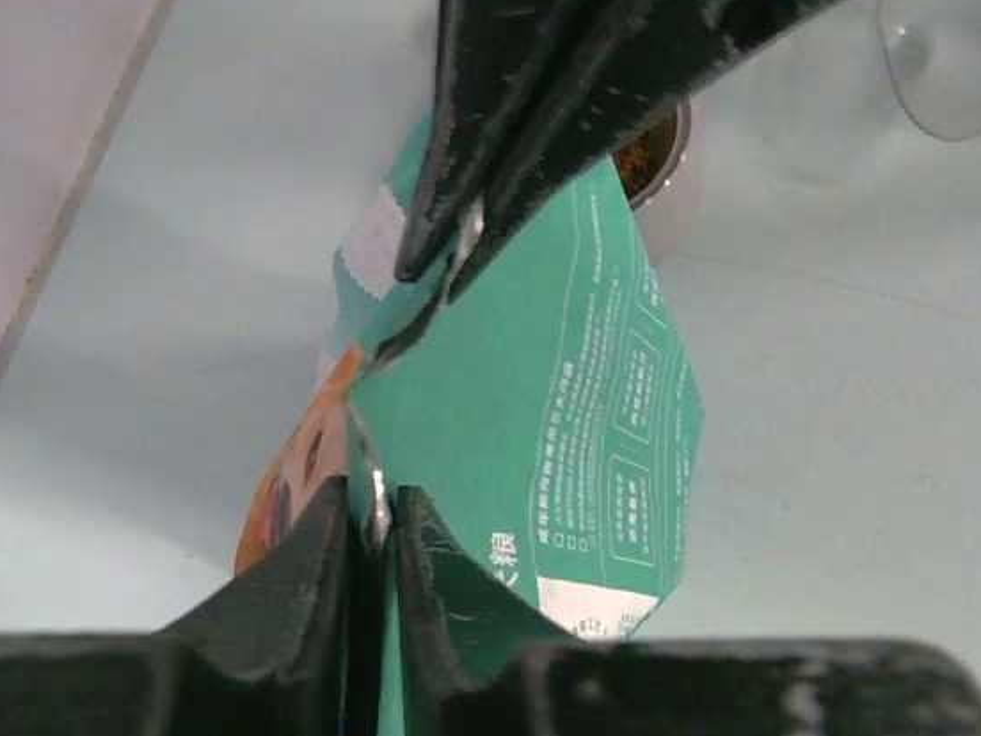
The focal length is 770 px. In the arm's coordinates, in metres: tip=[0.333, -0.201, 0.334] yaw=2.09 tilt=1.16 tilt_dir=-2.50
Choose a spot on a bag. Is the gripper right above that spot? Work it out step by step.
Bag: at (550, 424)
Going straight down, the gripper lands at: (535, 574)
Offset right in the picture ≈ 0.031 m
Offset up in the picture ≈ 0.026 m
Picture right, in the arm's axes = (cos(yaw), sin(yaw)) = (cos(2.09), sin(2.09)) = (-0.496, 0.868)
Picture up, in the arm's axes = (-sin(yaw), cos(yaw)) = (-0.868, -0.496)
Move = offset right * picture right + offset up * picture up = 0.031 * (-0.496, 0.868) + 0.026 * (-0.868, -0.496) = (-0.038, 0.014) m
New position = tip + move = (0.333, -0.201) + (-0.038, 0.014) = (0.295, -0.187) m
Length of the move = sqrt((-0.038)^2 + 0.014^2) = 0.040 m
Lined up (within 0.02 m)? 0.040 >= 0.02, so no
